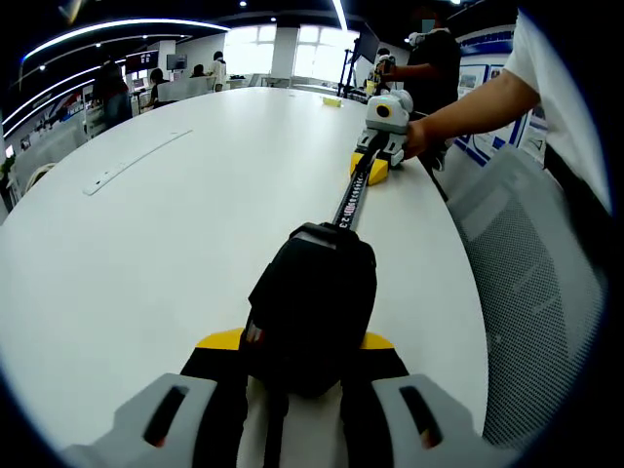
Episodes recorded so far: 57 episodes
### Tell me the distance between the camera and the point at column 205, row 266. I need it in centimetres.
15.7 cm

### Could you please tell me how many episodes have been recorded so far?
So far, 57 episodes have been recorded.

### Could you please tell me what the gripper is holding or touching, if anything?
A black tape measure.

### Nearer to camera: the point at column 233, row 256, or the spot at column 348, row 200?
the point at column 233, row 256

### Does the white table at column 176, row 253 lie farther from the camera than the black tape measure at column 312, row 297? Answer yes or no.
yes

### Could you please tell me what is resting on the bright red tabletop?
The tabletop is actually white, not red.

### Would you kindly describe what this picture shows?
In an office-like room, a gripper holds a black object with a strip stretched out over a white tabletop towards another gripper device held by a person, while other people are visible in the background.

